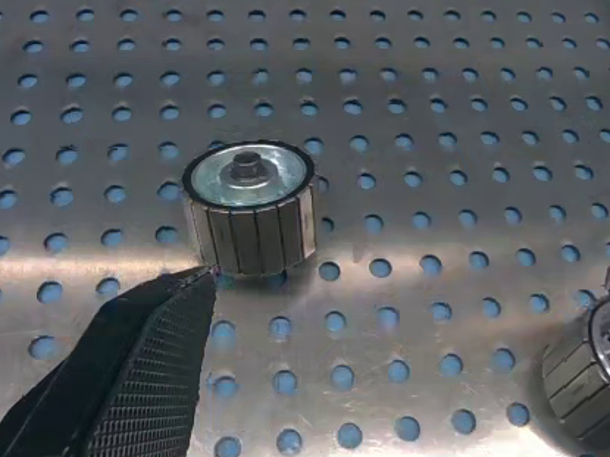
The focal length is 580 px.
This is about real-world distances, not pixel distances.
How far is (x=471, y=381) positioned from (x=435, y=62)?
0.497 ft

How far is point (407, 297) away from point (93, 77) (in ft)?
0.542

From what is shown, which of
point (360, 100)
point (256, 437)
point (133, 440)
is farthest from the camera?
point (360, 100)

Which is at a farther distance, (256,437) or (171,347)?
(256,437)

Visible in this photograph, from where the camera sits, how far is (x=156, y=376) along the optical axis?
78mm

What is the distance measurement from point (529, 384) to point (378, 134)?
0.117m

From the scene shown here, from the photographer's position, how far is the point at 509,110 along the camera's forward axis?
0.258m

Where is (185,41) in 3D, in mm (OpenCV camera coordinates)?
(-55, -87, 272)

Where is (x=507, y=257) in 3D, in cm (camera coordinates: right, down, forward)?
(7.9, 1.1, 22.0)

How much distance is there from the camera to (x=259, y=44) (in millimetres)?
275

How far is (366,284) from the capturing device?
21.3cm

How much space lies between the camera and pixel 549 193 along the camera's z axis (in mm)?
237

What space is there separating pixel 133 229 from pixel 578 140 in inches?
7.60

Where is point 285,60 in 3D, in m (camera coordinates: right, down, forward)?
(-0.009, -0.077, 0.267)

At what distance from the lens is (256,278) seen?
0.214m

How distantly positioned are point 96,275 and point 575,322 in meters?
0.163

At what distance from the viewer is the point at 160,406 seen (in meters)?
0.079

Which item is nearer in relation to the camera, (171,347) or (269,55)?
(171,347)

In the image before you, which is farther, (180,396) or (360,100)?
(360,100)

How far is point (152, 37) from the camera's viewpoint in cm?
27.2

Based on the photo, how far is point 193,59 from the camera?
266 millimetres

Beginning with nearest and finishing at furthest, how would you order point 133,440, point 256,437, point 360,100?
point 133,440
point 256,437
point 360,100

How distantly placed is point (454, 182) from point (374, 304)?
0.067m
